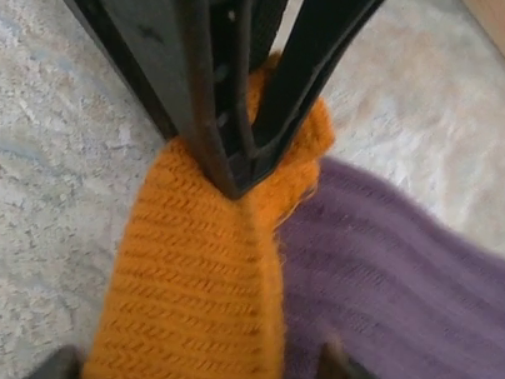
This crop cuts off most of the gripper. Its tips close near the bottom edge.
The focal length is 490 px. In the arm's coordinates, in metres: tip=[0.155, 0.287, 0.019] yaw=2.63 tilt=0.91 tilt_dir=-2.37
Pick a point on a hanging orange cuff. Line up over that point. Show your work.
Hanging orange cuff: at (184, 293)
Where the gripper would land: (199, 372)
Offset right in the picture ≈ -0.006 m
Offset up in the picture ≈ 0.014 m
Picture right, in the arm's axes = (cos(yaw), sin(yaw)) = (cos(2.63), sin(2.63)) = (-0.872, 0.490)
Picture up, in the arm's axes = (-sin(yaw), cos(yaw)) = (-0.490, -0.872)
Move = offset right × picture right + offset up × picture up = -0.006 × (-0.872, 0.490) + 0.014 × (-0.490, -0.872) = (-0.002, -0.015) m
New position = tip + move = (0.155, 0.287) + (-0.002, -0.015) = (0.153, 0.272) m
Distance to move = √((-0.002)² + (-0.015)²) = 0.015 m
Lined up already (within 0.02 m)? 0.015 < 0.02, so yes
